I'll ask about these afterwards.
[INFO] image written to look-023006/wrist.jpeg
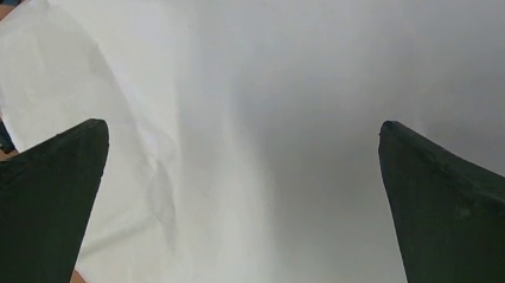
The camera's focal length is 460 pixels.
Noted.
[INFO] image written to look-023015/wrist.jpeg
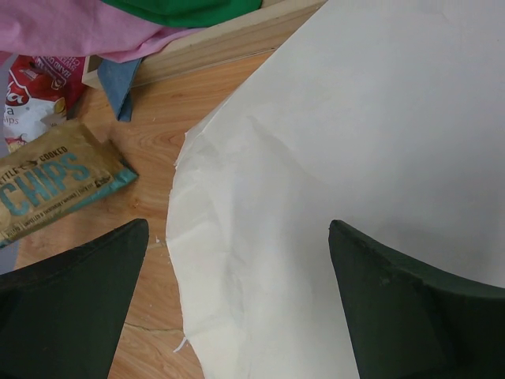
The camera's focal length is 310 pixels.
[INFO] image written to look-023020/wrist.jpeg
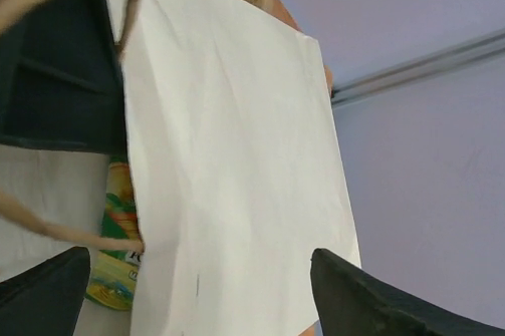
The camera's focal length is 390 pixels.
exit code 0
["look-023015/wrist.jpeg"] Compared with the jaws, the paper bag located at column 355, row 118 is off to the right.
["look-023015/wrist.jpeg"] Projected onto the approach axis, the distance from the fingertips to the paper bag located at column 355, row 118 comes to 6.7 cm.
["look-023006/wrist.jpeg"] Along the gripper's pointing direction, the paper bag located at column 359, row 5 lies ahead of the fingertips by 6.2 cm.
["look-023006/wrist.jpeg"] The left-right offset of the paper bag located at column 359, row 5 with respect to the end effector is 4.7 cm right.
